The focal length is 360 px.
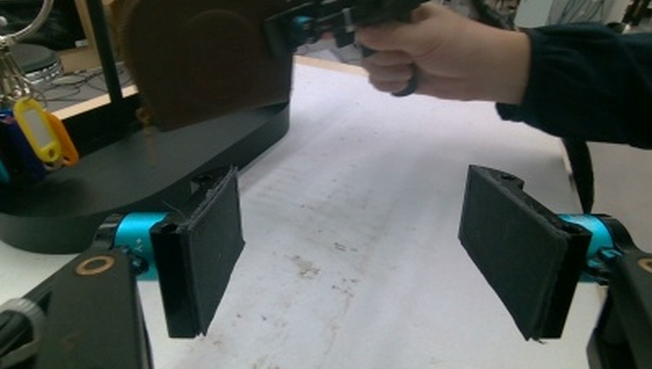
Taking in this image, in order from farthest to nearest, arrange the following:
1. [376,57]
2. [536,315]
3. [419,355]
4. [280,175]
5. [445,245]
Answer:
[280,175] → [376,57] → [445,245] → [419,355] → [536,315]

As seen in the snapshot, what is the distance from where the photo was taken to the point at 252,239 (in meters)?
0.247

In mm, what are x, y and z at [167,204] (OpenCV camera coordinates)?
(-111, 14, 246)

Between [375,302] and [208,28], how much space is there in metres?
0.191

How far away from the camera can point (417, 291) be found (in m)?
0.219

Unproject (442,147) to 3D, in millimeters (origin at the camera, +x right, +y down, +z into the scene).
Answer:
(124, -39, 381)

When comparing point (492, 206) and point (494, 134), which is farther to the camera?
point (494, 134)

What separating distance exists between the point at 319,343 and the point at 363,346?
2.3 centimetres

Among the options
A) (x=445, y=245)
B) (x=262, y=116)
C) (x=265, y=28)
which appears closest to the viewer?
(x=265, y=28)

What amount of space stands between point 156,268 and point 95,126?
0.328 metres

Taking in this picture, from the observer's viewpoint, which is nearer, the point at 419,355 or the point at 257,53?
the point at 419,355

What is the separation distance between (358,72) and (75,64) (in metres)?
2.469

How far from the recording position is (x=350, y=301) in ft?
0.687

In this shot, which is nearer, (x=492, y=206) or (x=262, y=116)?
(x=492, y=206)

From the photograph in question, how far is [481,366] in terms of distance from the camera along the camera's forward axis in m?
0.182

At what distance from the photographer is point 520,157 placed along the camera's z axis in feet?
1.240

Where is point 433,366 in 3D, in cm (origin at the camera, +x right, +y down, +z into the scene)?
(5.5, 9.3, 17.9)

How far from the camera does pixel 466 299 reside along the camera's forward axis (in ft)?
0.711

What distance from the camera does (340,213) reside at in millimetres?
278

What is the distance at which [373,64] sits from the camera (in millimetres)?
299

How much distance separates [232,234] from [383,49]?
220 millimetres

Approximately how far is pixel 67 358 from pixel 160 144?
1.091 feet

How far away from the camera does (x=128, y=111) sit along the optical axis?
0.358 meters
